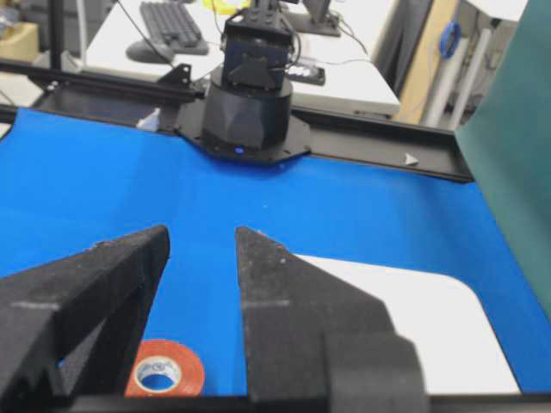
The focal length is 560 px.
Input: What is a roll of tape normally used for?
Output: sticking or sealing things
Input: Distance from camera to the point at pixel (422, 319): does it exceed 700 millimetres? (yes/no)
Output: no
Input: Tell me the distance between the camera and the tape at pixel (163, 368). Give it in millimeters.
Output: 431 millimetres
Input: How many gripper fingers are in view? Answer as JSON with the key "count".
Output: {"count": 2}
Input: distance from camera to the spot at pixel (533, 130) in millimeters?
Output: 662 millimetres
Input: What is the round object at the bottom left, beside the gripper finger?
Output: a roll of tape
